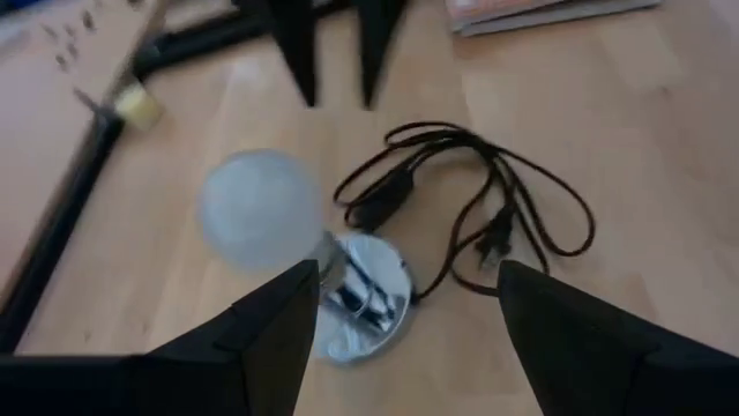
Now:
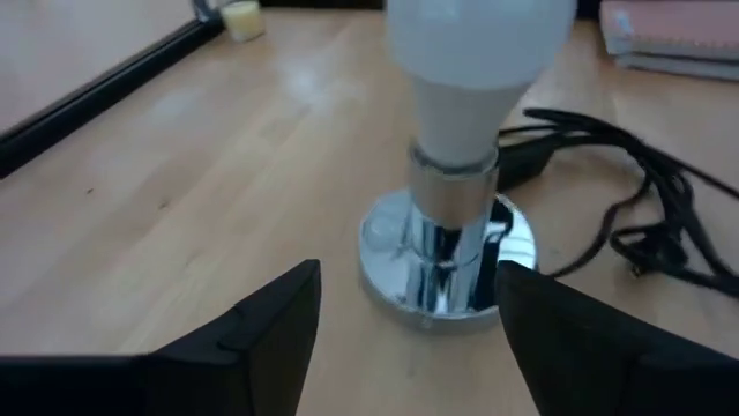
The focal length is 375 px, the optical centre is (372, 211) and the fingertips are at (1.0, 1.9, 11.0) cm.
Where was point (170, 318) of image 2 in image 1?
out of view
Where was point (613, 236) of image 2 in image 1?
[474, 236]
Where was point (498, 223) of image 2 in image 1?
[376, 266]
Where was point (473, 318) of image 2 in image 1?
[379, 347]
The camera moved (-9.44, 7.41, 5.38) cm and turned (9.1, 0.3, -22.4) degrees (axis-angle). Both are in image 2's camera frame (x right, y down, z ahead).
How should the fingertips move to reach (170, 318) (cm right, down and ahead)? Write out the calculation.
Match in image 1: out of view, so can't triangulate
Estimated depth ~ 20.7 cm
Right of the camera ~ -11.3 cm
Down from the camera ~ 6.0 cm
Offset = (right, down, depth) - fingertips = (-11.3, 6.0, 20.7) - (1.0, 1.9, 11.0) = (-12.3, 4.1, 9.7) cm
Between the fingers? no
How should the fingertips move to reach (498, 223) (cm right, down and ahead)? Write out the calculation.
Match in image 1: (376, 266)
Lens distortion: small
Corrected for the turn = (376, 266) rotated by (-9.1, -0.3, 22.4) degrees = (340, 324)
Shift in x = 340 - 498 = -158 px
Pixels from centre = 340 - 372 = -32 px
Depth = (focal length * move right - pixels from centre * move ahead) / shift = (375 * (-9.44) - (-32) * 5.38) / (-158) = (-3540 - (-172.16)) / (-158) = -3367.84 / (-158) = 21.3 cm
Right of the camera = (x - centre x) * depth / focal length = (498 - 372) * 21.3 / 375 = 7.2 cm
Down from the camera = (y - centre y) * depth / focal length = (223 - 211) * 21.3 / 375 = 0.7 cm
Offset = (right, down, depth) - fingertips = (7.2, 0.7, 21.3) - (1.0, 1.9, 11.0) = (6.2, -1.2, 10.3) cm
Between the fingers? no
